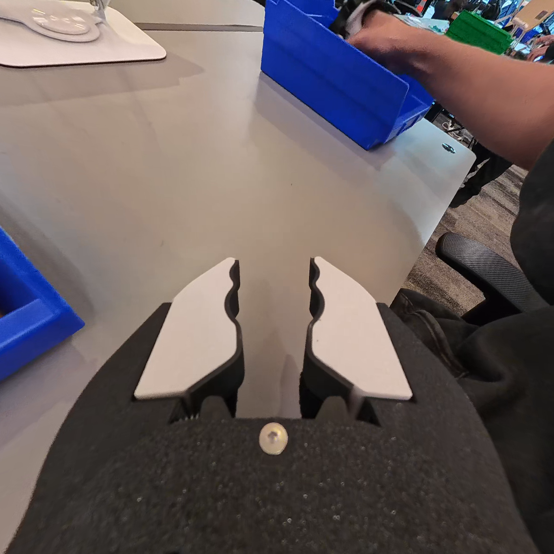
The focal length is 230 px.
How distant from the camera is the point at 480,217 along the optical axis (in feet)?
6.407

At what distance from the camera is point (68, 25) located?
0.317m

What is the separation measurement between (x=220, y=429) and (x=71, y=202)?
248 mm

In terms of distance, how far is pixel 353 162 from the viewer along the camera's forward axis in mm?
378

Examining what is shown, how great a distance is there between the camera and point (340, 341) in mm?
76

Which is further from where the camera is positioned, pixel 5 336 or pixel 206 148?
pixel 206 148

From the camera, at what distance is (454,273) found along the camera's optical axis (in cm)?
147.7

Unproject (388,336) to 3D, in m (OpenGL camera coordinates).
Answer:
(0.037, -0.020, -0.077)

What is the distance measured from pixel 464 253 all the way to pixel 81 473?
484 mm

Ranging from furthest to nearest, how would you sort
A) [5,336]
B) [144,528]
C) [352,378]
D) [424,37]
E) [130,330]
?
[424,37], [130,330], [5,336], [352,378], [144,528]

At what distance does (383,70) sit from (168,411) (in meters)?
0.450

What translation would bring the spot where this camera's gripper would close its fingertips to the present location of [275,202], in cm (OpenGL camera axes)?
(-0.1, 8.0, -13.6)

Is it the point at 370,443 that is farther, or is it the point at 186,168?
the point at 186,168

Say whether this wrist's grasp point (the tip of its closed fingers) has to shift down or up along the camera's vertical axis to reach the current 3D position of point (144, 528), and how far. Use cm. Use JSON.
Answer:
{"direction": "down", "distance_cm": 5.1}

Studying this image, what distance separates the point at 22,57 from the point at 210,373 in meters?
0.446

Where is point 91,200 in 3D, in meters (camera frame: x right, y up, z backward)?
(-0.168, 0.070, -0.211)

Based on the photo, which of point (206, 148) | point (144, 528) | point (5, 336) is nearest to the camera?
point (144, 528)

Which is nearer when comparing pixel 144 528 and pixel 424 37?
pixel 144 528

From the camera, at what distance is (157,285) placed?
0.623ft

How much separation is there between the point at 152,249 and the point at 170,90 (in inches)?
10.88

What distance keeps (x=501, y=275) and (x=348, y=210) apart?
0.279 metres

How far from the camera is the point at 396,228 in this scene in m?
0.321

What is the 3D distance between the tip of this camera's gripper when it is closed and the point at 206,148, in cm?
23.0

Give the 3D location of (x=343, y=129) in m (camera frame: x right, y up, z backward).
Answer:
(0.117, 0.262, -0.412)

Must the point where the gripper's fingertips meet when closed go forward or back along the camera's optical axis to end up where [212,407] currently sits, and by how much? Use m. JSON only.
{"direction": "back", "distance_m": 0.086}

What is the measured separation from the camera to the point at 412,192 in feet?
1.255

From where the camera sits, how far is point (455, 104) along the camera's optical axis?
352 mm
